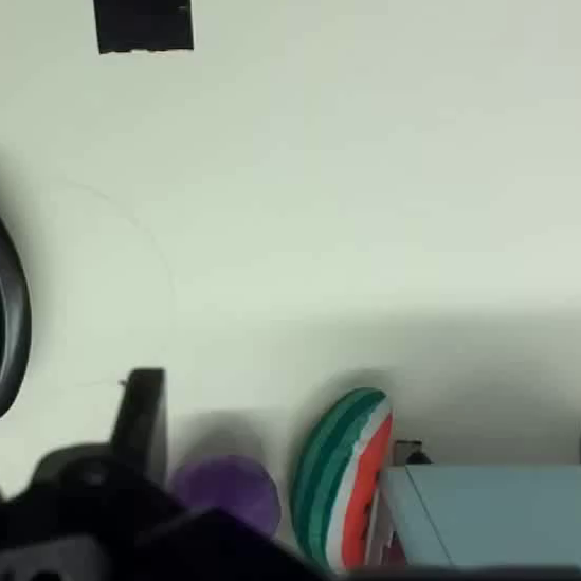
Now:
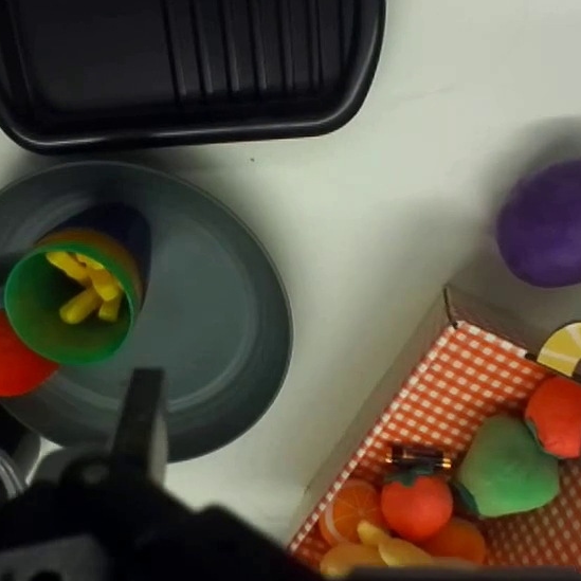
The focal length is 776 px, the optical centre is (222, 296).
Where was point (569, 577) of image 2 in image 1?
on the gripper
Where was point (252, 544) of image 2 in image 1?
on the gripper
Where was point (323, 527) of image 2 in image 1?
out of view
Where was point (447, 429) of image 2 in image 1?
out of view
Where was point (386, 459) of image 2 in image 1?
out of view
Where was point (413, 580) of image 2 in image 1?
on the gripper
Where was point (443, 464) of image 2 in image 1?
out of view
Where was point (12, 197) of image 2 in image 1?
out of view
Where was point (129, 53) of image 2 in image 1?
out of view
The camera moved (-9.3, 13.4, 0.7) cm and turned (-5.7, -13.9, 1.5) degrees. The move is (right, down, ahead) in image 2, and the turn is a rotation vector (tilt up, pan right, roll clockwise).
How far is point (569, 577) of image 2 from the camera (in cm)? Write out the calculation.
Same point in image 1: it moves with the camera, so can't triangulate
Depth by eye: about 9.7 cm
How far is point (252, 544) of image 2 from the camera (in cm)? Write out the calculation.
Same point in image 1: it moves with the camera, so can't triangulate
Depth by eye: about 9.3 cm
